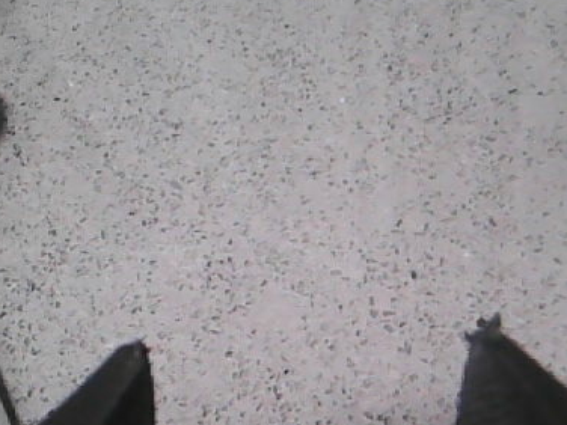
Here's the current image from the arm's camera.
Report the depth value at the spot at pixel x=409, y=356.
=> That's 9.1 inches.
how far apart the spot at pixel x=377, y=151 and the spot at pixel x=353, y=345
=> About 3.0 inches, straight-line.
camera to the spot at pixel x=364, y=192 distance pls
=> Looks like 10.5 inches.
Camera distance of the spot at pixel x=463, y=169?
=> Looks like 10.4 inches.
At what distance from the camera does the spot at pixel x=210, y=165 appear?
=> I'd say 11.4 inches.
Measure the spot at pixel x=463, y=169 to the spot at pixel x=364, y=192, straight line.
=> ~1.4 inches
